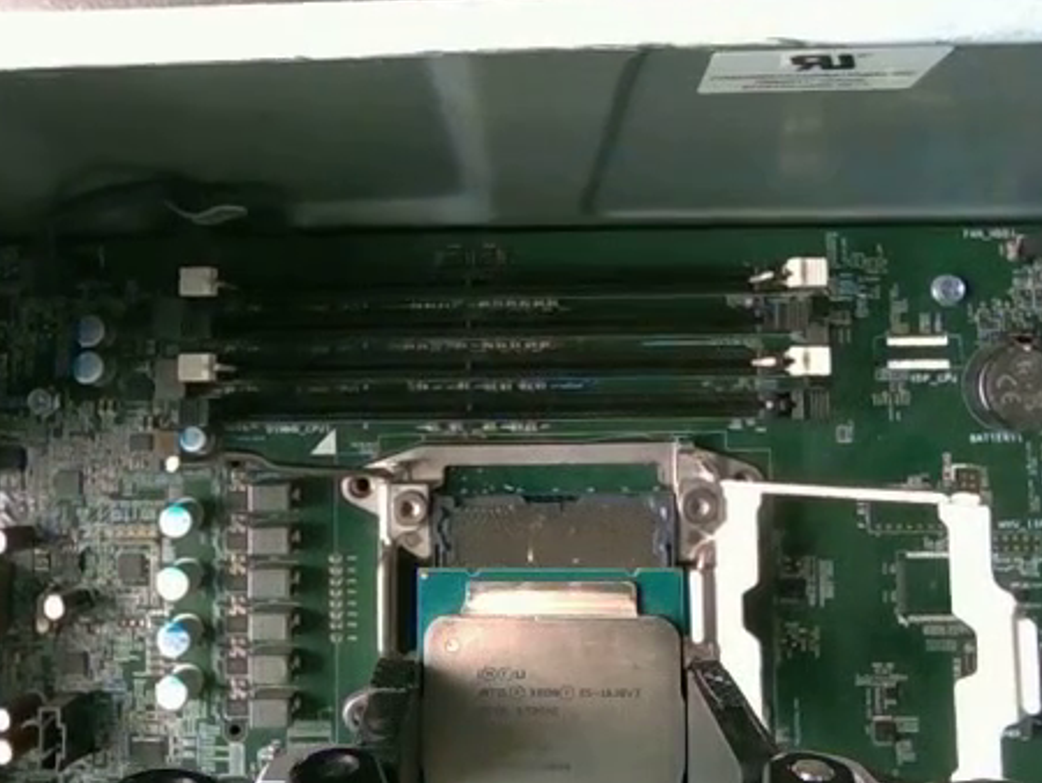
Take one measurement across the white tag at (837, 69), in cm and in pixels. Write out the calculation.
Real size: about 3.0 cm
Edges: (704, 73), (936, 67)
Apparent size = sqrt((936 - 704)^2 + (73 - 67)^2) = 232 px
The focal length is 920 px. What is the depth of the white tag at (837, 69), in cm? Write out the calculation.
Distance from the camera = focal length * real size / apparent size = 920 * 3.0 / 232 = 11.9 cm
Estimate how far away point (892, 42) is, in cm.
8.1
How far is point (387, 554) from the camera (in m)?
0.223
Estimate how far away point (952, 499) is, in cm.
17.9
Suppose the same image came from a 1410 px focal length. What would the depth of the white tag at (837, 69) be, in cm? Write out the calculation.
Distance from the camera = focal length * real size / apparent size = 1410 * 3.0 / 232 = 18.2 cm
